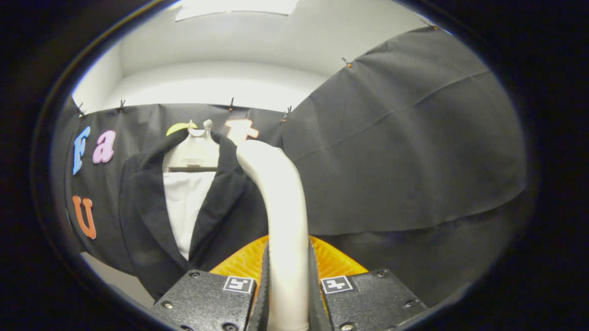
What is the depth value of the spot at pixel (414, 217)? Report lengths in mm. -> The spot at pixel (414, 217) sits about 297 mm away.
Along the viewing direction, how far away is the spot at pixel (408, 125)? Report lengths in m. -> I'd say 0.336 m.
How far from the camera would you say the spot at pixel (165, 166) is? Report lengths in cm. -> The camera is 25.0 cm from the spot at pixel (165, 166).
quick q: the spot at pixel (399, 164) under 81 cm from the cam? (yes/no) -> Yes.
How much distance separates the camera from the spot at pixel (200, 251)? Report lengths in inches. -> Maybe 7.6 in.
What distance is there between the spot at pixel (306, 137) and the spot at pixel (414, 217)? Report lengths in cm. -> About 56.9 cm, straight-line.
